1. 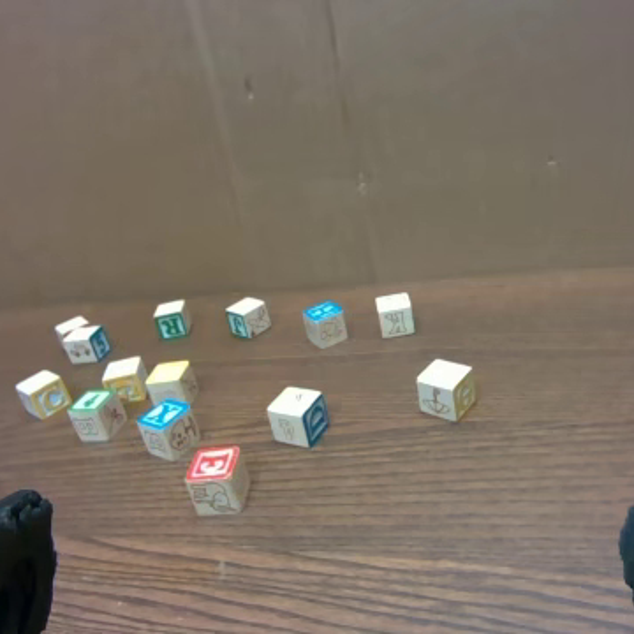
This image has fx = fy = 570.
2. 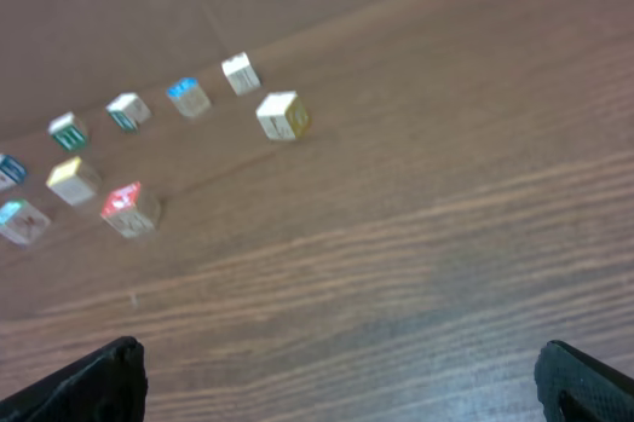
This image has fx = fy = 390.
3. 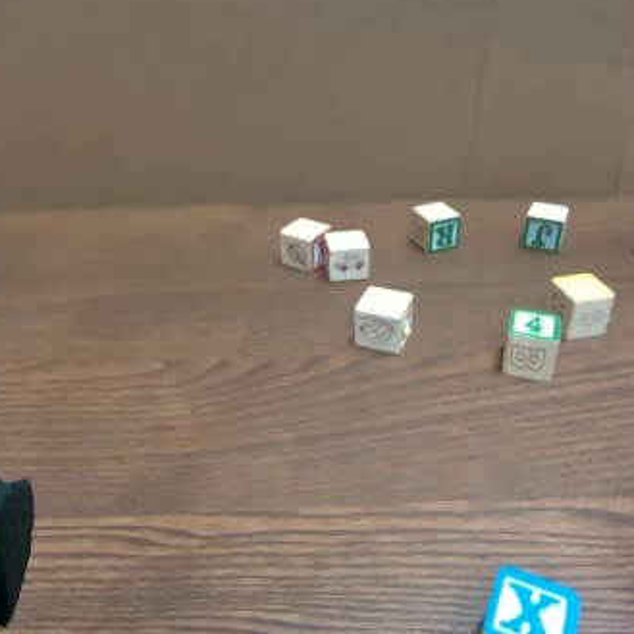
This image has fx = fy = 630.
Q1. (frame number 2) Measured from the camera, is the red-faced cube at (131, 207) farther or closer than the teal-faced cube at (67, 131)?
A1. Closer.

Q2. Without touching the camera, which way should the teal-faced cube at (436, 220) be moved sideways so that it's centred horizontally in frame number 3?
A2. Left.

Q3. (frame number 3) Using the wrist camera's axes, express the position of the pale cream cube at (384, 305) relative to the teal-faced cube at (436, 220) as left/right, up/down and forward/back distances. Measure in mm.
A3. Left: 54 millimetres / down: 65 millimetres / back: 109 millimetres.

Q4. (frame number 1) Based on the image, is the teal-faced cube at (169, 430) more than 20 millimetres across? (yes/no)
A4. Yes.

